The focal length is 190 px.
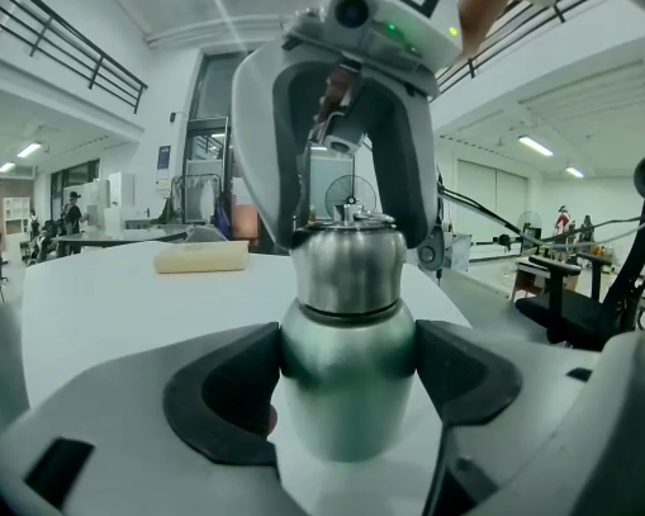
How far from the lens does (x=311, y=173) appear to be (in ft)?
11.046

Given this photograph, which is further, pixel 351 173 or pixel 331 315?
pixel 351 173

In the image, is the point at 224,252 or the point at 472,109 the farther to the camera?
the point at 472,109

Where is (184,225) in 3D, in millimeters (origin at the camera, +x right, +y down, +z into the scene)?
(-2423, -513, 2981)

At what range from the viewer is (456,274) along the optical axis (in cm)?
316.1

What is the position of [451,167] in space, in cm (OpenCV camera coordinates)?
(289.8, -199.2, 342.0)

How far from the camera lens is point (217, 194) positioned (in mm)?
3100

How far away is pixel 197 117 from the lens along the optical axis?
9.390ft

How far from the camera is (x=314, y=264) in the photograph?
0.072 meters

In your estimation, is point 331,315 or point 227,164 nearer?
point 331,315

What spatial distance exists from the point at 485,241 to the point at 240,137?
532.4 centimetres

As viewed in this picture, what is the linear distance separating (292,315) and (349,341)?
1.20 inches

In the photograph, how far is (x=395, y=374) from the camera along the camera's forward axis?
0.252 feet

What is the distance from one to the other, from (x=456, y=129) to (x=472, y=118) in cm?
54.9

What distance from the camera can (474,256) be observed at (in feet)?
11.938

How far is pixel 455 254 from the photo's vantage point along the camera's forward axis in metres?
3.256

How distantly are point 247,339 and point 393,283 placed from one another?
2.52 inches
